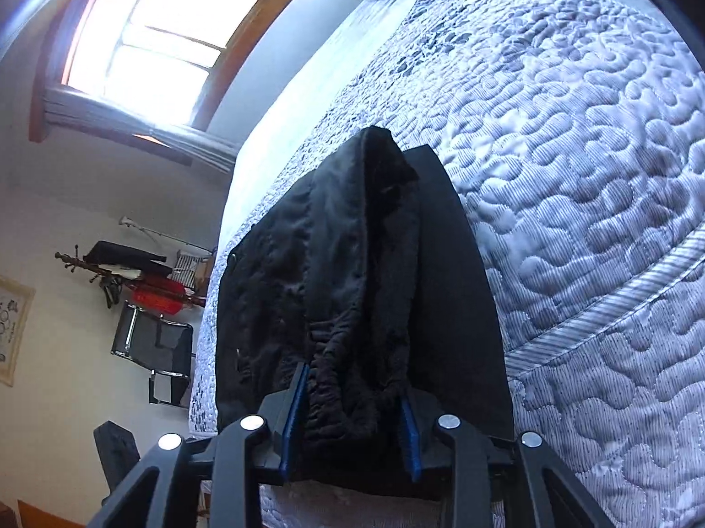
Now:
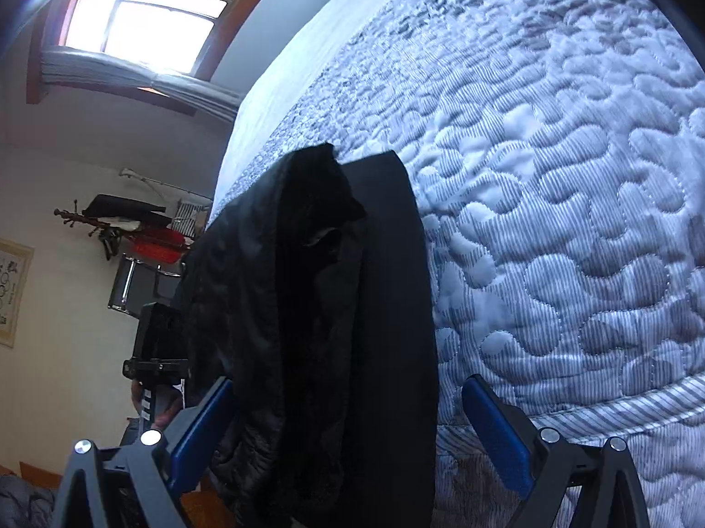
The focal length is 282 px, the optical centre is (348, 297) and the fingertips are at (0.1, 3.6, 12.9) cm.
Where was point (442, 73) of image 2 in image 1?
[447, 98]
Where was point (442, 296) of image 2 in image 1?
[480, 246]
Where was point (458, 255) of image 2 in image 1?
[485, 215]
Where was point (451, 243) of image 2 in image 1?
[478, 209]
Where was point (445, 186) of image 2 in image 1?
[466, 172]
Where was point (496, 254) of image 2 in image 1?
[513, 206]
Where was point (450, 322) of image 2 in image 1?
[490, 263]
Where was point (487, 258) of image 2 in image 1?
[508, 211]
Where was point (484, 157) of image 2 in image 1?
[490, 148]
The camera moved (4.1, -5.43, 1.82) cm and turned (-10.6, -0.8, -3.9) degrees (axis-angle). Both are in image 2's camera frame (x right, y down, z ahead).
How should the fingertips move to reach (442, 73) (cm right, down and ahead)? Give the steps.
Match in image 1: (447, 98)
Lens distortion: too large to triangulate
Depth by eye ≈ 15.4 cm
Right of the camera ≈ 7.1 cm
Down from the camera ≈ -17.0 cm
From the fingertips = (right, down, depth) - fingertips = (7.1, -17.0, 15.4) - (0.1, 3.6, 12.9) = (7.0, -20.6, 2.5) cm
Would the fingertips close on that exact spot? no
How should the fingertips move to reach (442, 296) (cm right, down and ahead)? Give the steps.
Match in image 1: (480, 246)
Lens distortion: small
Without the rotation = (480, 246) rotated by (10.6, 0.8, 3.9) degrees = (497, 199)
Shift in y = 199 - 296 = -97 px
Pixels from centre = 199 - 297 = -98 px
Depth = (focal length × move down - pixels from centre × move ahead) / shift = (282 × (-5.43) - (-98) × 1.82) / (-97) = (-1531.26 - (-178.36)) / (-97) = -1352.9 / (-97) = 13.9 cm
Right of the camera ≈ 4.8 cm
Down from the camera ≈ -0.1 cm
From the fingertips = (right, down, depth) - fingertips = (4.8, -0.1, 13.9) - (0.1, 3.6, 12.9) = (4.7, -3.7, 1.0) cm
Would the fingertips close on that exact spot? no
